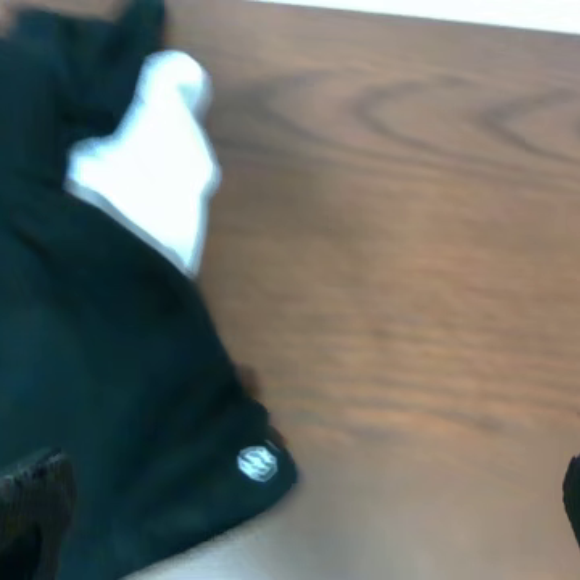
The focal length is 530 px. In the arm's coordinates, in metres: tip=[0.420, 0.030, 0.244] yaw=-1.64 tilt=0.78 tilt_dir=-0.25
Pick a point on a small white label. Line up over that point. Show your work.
Small white label: at (256, 459)
Going straight down, the gripper lands at: (253, 461)
Gap right in the image ≈ 0.002 m
Gap up in the image ≈ 0.001 m
Image right, in the arm's axes = (cos(yaw), sin(yaw)) = (cos(-1.64), sin(-1.64)) = (-0.069, -0.998)
Image up, in the arm's axes = (-sin(yaw), cos(yaw)) = (0.998, -0.069)
Move = gap right × image right + gap up × image up = 0.002 × (-0.069, -0.998) + 0.001 × (0.998, -0.069) = (0.001, -0.002) m
New position = tip + move = (0.420, 0.030) + (0.001, -0.002) = (0.421, 0.028) m
Length of the move = √(0.001² + (-0.002)²) = 0.002 m
Already lined up (within 0.02 m)? 0.002 < 0.02, so yes
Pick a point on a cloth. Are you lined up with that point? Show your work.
Cloth: at (155, 152)
Going straight down, the gripper lands at: (253, 461)
Gap right in the image ≈ -0.074 m
Gap up in the image ≈ 0.192 m
Image right, in the arm's axes = (cos(yaw), sin(yaw)) = (cos(-1.64), sin(-1.64)) = (-0.069, -0.998)
Image up, in the arm's axes = (-sin(yaw), cos(yaw)) = (0.998, -0.069)
Move = gap right × image right + gap up × image up = -0.074 × (-0.069, -0.998) + 0.192 × (0.998, -0.069) = (0.197, 0.061) m
New position = tip + move = (0.420, 0.030) + (0.197, 0.061) = (0.617, 0.091) m
Length of the move = √(0.197² + 0.061²) = 0.206 m
Lined up (within 0.02 m)? 0.206 ≥ 0.02, so no
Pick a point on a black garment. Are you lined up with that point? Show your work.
Black garment: at (8, 332)
Going straight down, the gripper lands at: (253, 461)
Gap right in the image ≈ -0.131 m
Gap up in the image ≈ 0.062 m
Image right, in the arm's axes = (cos(yaw), sin(yaw)) = (cos(-1.64), sin(-1.64)) = (-0.069, -0.998)
Image up, in the arm's axes = (-sin(yaw), cos(yaw)) = (0.998, -0.069)
Move = gap right × image right + gap up × image up = -0.131 × (-0.069, -0.998) + 0.062 × (0.998, -0.069) = (0.071, 0.126) m
New position = tip + move = (0.420, 0.030) + (0.071, 0.126) = (0.491, 0.156) m
Length of the move = √(0.071² + 0.126²) = 0.145 m
Lined up (within 0.02 m)? 0.145 ≥ 0.02, so no
